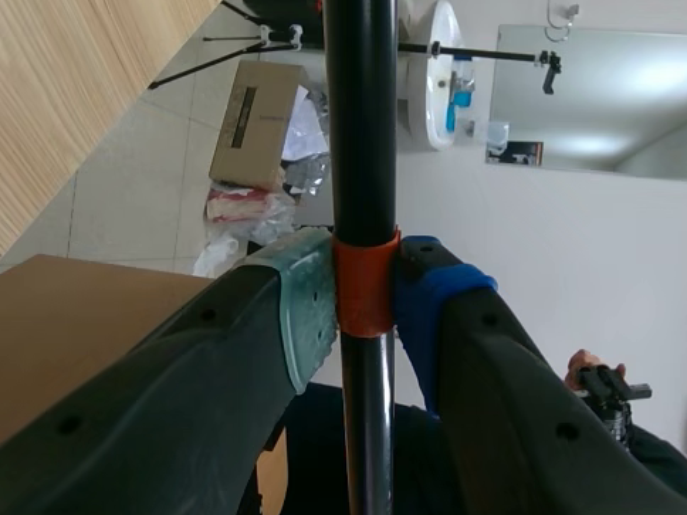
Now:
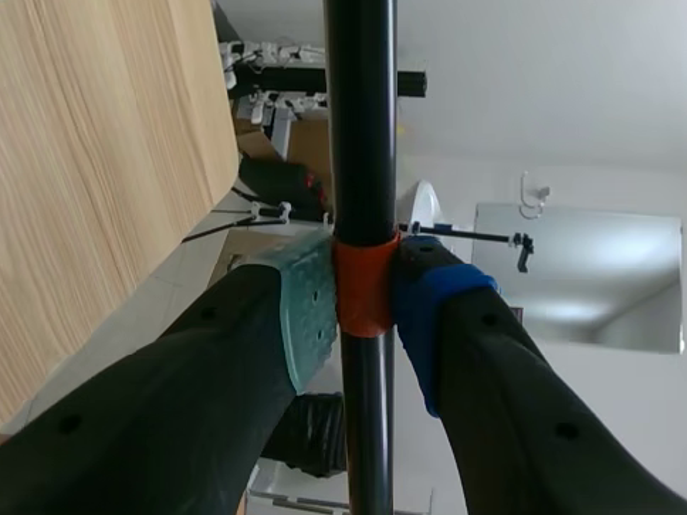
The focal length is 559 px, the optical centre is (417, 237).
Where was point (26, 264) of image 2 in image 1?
[20, 50]
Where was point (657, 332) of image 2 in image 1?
[683, 161]
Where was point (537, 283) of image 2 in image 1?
[561, 111]
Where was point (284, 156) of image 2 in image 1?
out of view
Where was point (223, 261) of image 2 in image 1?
[236, 96]
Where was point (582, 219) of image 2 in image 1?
[613, 41]
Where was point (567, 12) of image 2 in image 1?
out of view
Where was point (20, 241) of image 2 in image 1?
[8, 22]
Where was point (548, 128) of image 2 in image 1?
out of view
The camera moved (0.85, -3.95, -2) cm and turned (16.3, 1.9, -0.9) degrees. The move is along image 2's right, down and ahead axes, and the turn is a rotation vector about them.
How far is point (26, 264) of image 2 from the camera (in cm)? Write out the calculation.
Same point in image 1: (20, 50)
Lens distortion: too large to triangulate
Depth ~ 37.3 cm
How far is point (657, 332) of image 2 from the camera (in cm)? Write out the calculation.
Same point in image 1: (683, 161)
Lens distortion: small
Without the rotation = (683, 161) rotated by (-16.3, -1.9, 0.9) degrees = (661, 325)
Disparity in y = 325 - 332 = -7 px, too small to triangulate
Depth ~ 239.5 cm
